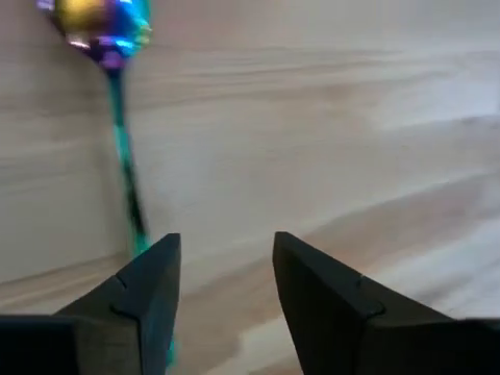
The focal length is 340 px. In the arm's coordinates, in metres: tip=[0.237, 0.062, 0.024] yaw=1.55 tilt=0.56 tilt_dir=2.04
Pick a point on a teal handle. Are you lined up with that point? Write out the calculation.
Teal handle: pixel (116, 115)
Going straight down, the gripper lands at: (184, 229)
Gap right in the image ≈ -0.028 m
Gap up in the image ≈ 0.045 m
Image right, in the arm's axes = (cos(yaw), sin(yaw)) = (cos(1.55), sin(1.55)) = (0.021, 1.000)
Image up, in the arm's axes = (-sin(yaw), cos(yaw)) = (-1.000, 0.021)
Move = gap right × image right + gap up × image up = -0.028 × (0.021, 1.000) + 0.045 × (-1.000, 0.021) = (-0.046, -0.027) m
Goal = tip + move = (0.237, 0.062) + (-0.046, -0.027) = (0.191, 0.035) m
Distance to move = √((-0.046)² + (-0.027)²) = 0.053 m
Lined up (within 0.02 m)? 0.053 ≥ 0.02, so no
